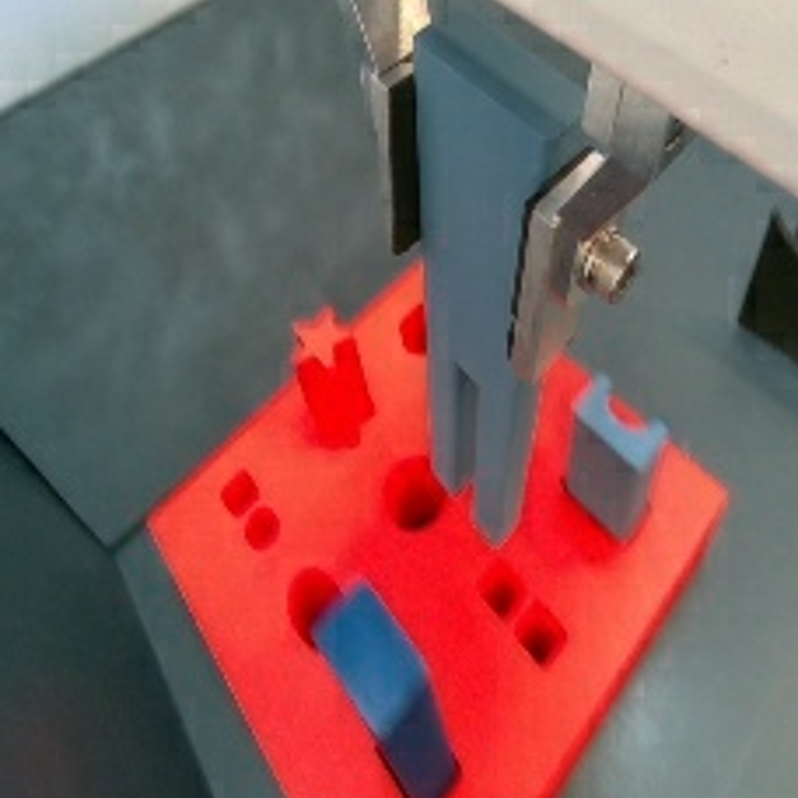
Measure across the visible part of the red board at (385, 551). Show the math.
Real size ≈ 23.6 cm
Edge pixels: (239, 432), (596, 724)
Apparent size = √((596 − 239)² + (724 − 432)²) = 461 px
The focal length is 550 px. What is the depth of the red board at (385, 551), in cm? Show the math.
Distance from the camera = focal length × real size ÷ apparent size = 550 × 23.6 ÷ 461 = 28.2 cm
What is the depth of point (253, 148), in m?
0.41
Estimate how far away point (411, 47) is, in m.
0.13
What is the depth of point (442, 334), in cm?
17.3
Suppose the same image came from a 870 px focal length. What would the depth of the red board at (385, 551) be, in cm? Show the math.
Distance from the camera = focal length × real size ÷ apparent size = 870 × 23.6 ÷ 461 = 44.5 cm
